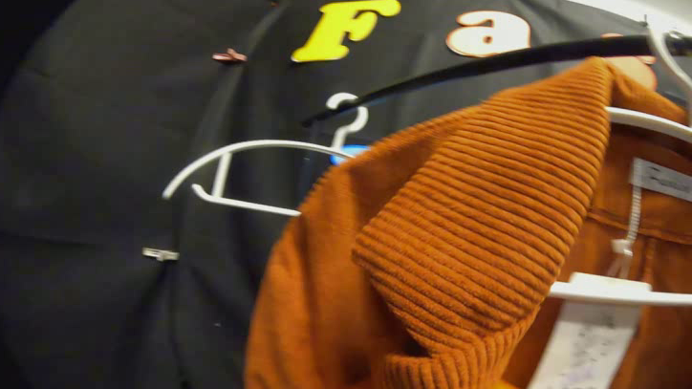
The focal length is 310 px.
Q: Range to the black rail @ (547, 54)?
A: 16.4 centimetres
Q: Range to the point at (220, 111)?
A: 96.5 centimetres
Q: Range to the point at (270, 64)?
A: 96.0 centimetres
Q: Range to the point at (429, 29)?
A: 76.7 centimetres
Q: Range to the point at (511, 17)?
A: 68.3 centimetres
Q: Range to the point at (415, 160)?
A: 10.6 centimetres
